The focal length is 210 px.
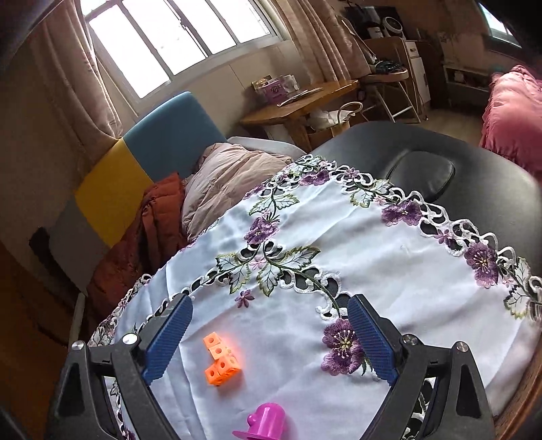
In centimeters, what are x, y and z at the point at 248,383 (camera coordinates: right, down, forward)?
(-2.3, 16.5, 19.1)

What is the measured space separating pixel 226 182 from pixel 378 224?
0.417 metres

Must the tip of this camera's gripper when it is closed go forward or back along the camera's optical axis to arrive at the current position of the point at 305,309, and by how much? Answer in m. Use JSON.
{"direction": "forward", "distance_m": 0.098}

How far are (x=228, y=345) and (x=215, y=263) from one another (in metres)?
0.155

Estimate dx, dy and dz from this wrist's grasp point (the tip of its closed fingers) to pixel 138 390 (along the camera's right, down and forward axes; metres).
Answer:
(-0.041, 0.010, -0.089)

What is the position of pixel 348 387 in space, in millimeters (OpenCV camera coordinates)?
(73, 140, 146)

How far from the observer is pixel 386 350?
6.4 centimetres

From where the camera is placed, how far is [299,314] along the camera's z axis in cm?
22.6

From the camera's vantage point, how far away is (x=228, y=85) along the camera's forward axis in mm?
986

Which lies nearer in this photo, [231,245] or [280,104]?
[231,245]

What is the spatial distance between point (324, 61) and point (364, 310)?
150.3 centimetres

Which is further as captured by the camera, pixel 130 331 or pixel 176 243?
pixel 176 243

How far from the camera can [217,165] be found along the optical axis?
0.588 meters

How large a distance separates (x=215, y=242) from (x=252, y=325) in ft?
0.643

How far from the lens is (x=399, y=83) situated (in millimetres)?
1076

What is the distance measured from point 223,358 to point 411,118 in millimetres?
2018

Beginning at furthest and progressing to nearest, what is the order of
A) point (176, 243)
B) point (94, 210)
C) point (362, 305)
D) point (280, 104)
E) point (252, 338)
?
1. point (280, 104)
2. point (94, 210)
3. point (176, 243)
4. point (252, 338)
5. point (362, 305)

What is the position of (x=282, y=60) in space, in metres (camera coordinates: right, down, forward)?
(0.087, -1.187, 1.019)

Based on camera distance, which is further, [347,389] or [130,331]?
[130,331]

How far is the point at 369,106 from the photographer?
124.4 cm

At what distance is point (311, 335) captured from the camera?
203 millimetres

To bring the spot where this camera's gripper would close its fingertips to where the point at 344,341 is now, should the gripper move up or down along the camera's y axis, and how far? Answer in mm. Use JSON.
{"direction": "down", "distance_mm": 68}

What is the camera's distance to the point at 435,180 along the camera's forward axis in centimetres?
24.6

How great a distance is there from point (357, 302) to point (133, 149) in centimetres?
97.7

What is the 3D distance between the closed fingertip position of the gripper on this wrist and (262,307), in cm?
13.9

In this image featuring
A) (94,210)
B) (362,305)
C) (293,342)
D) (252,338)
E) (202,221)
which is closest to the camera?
(362,305)

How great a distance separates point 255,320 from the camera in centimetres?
24.9
